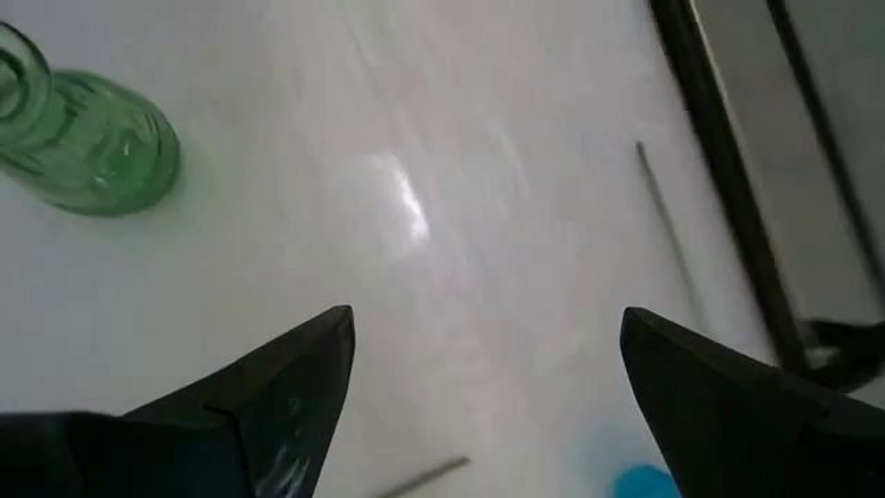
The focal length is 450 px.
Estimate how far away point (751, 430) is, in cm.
6.7
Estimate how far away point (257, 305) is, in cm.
29.8
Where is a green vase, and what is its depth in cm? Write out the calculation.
Pixel: (82, 139)
Endpoints: (39, 193), (101, 76)
Size in the image = sqrt((101 - 39)^2 + (193 - 76)^2) = 132 px
Real size ≈ 6.3 cm
Distance from the camera = focal length * real size / size in the image = 450 * 6.3 / 132 = 21.5 cm
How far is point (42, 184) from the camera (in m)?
0.207
